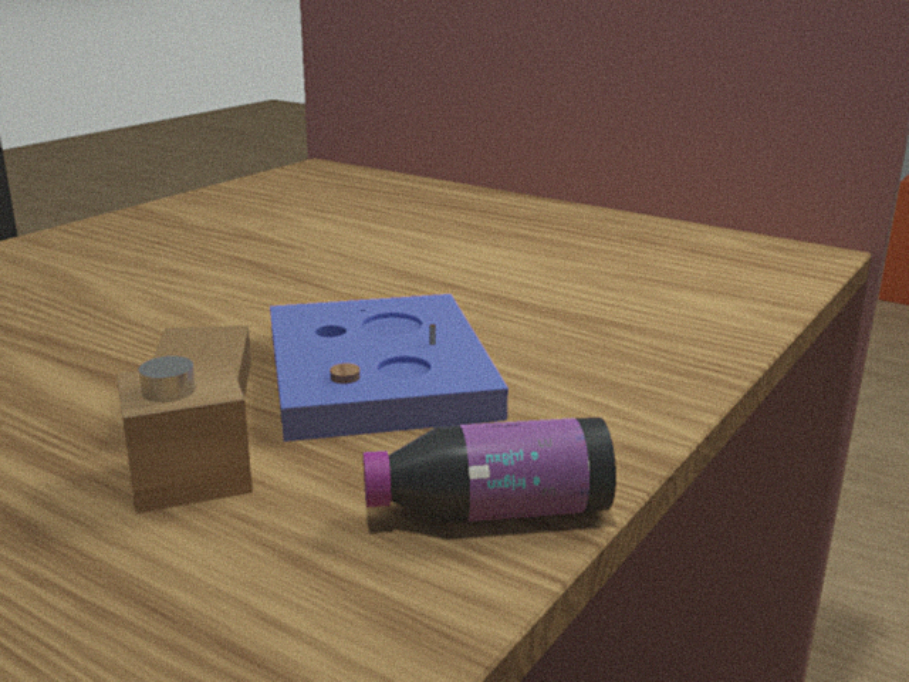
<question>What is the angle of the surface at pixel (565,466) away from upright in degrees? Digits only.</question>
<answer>30</answer>
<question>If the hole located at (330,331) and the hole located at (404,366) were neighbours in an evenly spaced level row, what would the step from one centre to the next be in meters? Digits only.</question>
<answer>0.086</answer>
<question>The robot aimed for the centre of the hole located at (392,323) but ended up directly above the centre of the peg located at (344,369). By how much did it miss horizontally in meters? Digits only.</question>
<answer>0.100</answer>
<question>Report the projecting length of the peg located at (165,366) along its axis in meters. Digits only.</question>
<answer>0.015</answer>
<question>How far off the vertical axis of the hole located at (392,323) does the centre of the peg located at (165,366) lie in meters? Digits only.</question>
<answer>0.225</answer>
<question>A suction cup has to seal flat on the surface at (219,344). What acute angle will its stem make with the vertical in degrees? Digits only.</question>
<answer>0</answer>
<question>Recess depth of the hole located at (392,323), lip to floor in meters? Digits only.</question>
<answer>0.004</answer>
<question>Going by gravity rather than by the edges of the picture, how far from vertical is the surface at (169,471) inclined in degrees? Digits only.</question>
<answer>0</answer>
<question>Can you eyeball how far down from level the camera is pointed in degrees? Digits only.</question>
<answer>23</answer>
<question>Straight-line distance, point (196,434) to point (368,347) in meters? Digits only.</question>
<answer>0.187</answer>
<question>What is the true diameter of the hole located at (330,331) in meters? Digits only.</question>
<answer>0.024</answer>
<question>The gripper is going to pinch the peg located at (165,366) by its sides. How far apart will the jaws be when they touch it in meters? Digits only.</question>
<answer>0.030</answer>
